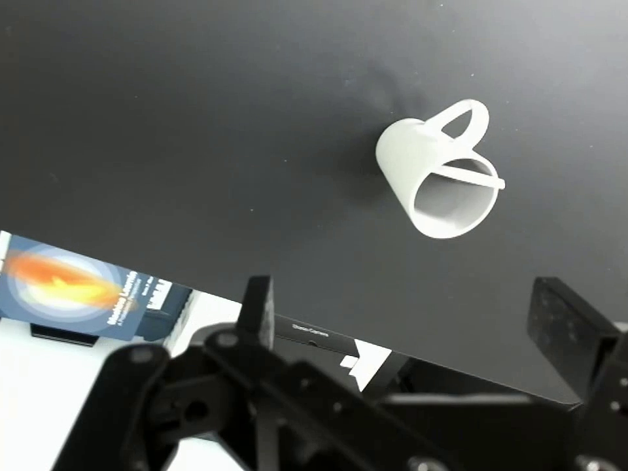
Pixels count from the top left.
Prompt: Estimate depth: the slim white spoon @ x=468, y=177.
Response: Roughly 44.9 centimeters.

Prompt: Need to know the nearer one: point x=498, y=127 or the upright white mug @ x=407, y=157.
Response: The upright white mug @ x=407, y=157.

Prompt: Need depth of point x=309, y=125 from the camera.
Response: Roughly 50.7 centimeters.

